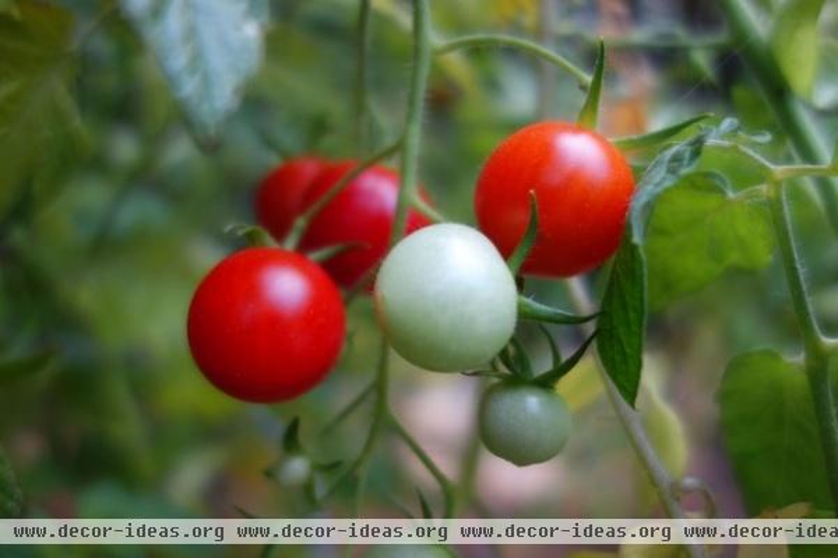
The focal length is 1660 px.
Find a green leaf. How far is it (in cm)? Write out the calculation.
Position in the image: (633, 269)
Opposite edges: (611, 378), (675, 146)
Size in pixels = sqrt((675 - 611)^2 + (378 - 146)^2) = 241 px
Physical size: about 4.1 cm
Distance = focal length * physical size / size in pixels = 1660 * 4.1 / 241 = 28.2 cm
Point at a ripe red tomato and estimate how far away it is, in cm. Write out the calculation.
Position in the image: (266, 325)
Opposite edges: (192, 351), (341, 299)
Size in pixels = sqrt((341 - 192)^2 + (351 - 299)^2) = 158 px
Physical size: about 3.0 cm
Distance = focal length * physical size / size in pixels = 1660 * 3.0 / 158 = 31.5 cm
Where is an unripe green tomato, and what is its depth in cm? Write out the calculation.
Position in the image: (446, 298)
Opposite edges: (421, 230), (471, 367)
Size in pixels = sqrt((471 - 421)^2 + (367 - 230)^2) = 146 px
Physical size: about 2.4 cm
Distance = focal length * physical size / size in pixels = 1660 * 2.4 / 146 = 27.3 cm
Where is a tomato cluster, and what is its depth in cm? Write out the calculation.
Position in the image: (418, 277)
Opposite edges: (187, 327), (623, 223)
Size in pixels = sqrt((623 - 187)^2 + (327 - 223)^2) = 448 px
Physical size: about 8.1 cm
Distance = focal length * physical size / size in pixels = 1660 * 8.1 / 448 = 30.0 cm
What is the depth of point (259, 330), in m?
0.316
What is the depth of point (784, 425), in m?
0.343
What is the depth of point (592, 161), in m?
0.296
